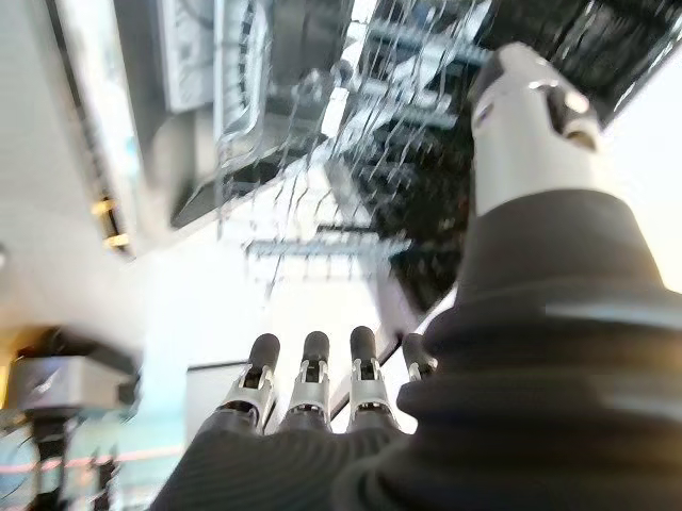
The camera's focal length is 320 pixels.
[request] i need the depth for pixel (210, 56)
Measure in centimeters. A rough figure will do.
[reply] 36 cm
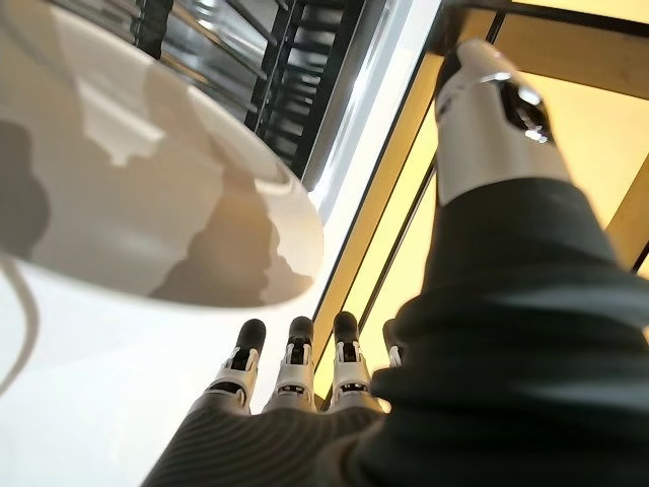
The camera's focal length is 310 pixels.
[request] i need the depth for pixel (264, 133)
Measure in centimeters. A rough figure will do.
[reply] 33 cm
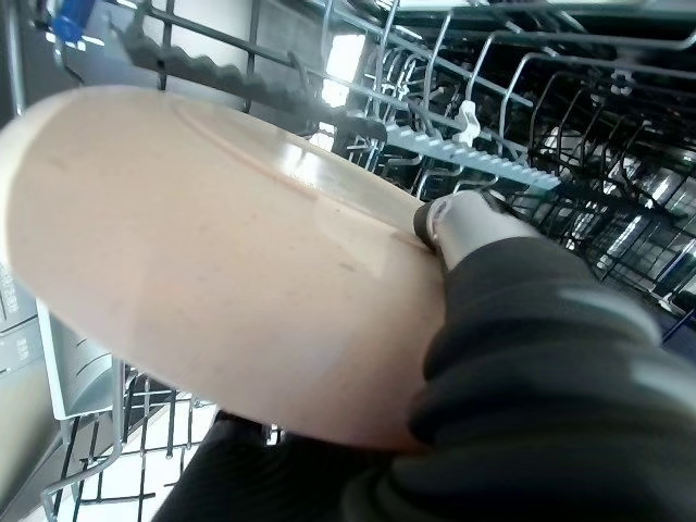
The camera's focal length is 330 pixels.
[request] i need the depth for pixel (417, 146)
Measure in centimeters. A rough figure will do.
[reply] 18 cm
